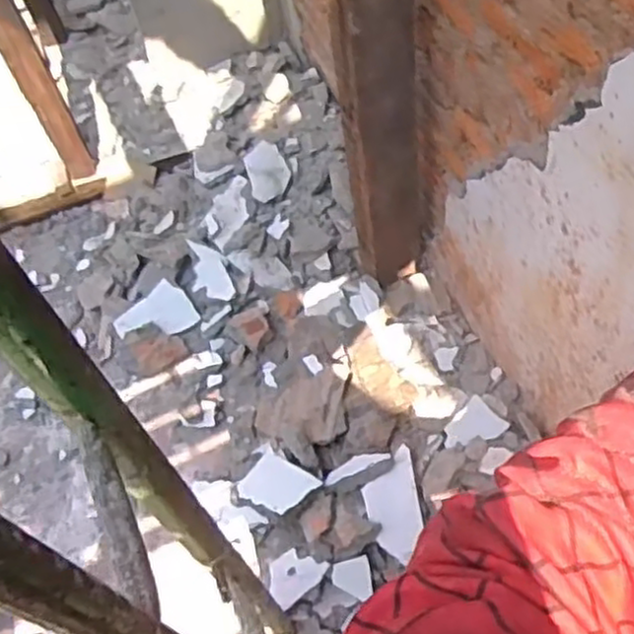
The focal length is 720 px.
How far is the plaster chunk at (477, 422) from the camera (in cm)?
137.6
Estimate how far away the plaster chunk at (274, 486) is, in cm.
133.6
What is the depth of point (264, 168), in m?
1.83
